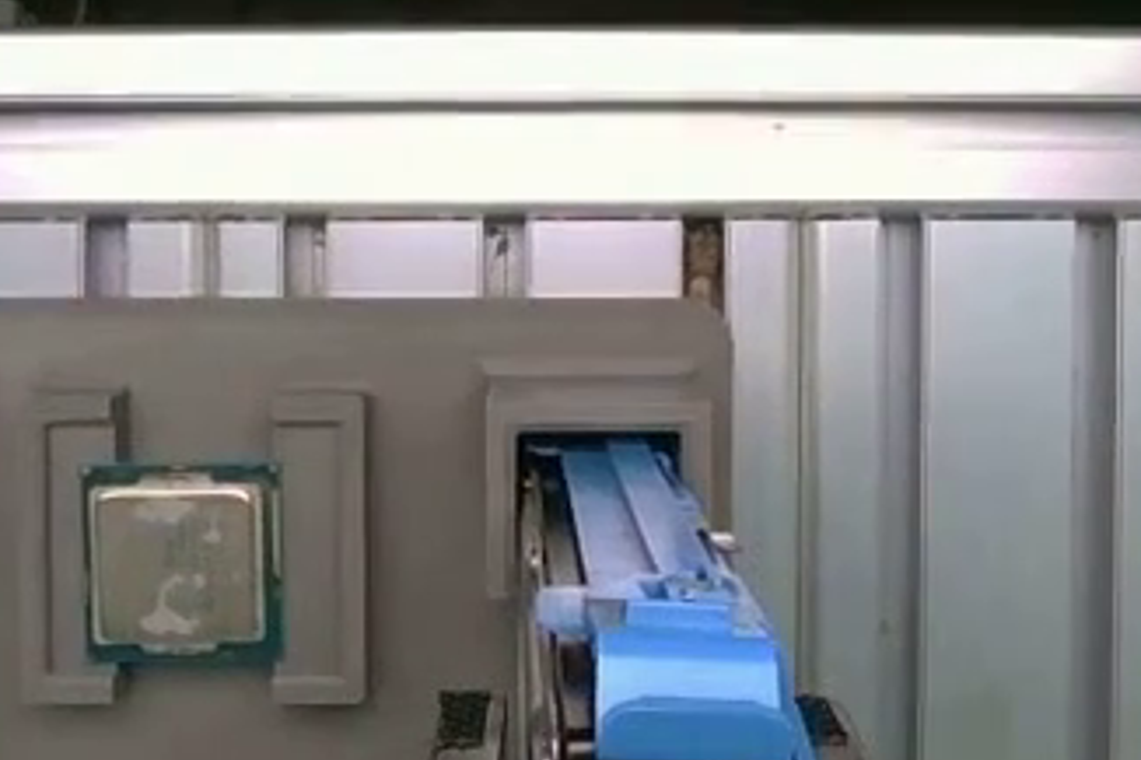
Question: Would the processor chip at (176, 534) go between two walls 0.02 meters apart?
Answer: no

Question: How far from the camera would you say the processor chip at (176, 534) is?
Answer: Close to 25.8 centimeters.

